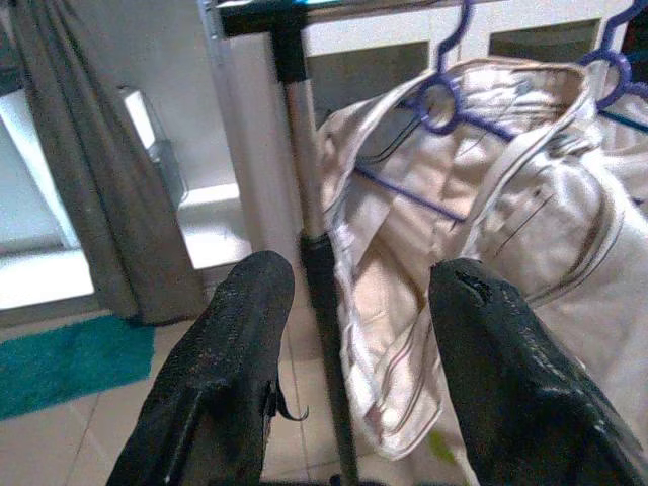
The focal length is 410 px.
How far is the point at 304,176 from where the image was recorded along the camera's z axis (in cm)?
29.6

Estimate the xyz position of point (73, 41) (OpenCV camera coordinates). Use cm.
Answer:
(-54.2, -43.1, 88.0)

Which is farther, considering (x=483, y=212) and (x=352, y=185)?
(x=352, y=185)

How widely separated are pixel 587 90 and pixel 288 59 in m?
0.19

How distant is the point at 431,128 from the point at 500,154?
61mm

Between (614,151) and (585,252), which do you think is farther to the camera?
(614,151)

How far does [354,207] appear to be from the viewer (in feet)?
1.17

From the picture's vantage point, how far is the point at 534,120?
10.99 inches

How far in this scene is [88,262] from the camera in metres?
1.10

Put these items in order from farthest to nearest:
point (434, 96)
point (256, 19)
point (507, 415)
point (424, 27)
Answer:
point (424, 27), point (434, 96), point (256, 19), point (507, 415)

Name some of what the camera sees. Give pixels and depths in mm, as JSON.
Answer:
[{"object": "rack post", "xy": [309, 253], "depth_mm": 336}]

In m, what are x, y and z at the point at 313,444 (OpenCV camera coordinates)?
(-0.032, 0.464, 0.947)

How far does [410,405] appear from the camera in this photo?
15.18 inches

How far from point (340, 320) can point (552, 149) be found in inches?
8.53

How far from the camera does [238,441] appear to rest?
0.07m

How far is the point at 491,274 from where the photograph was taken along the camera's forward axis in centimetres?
8.4

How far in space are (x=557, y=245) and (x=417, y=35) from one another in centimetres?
65.2

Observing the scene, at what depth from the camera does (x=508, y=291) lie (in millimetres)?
78
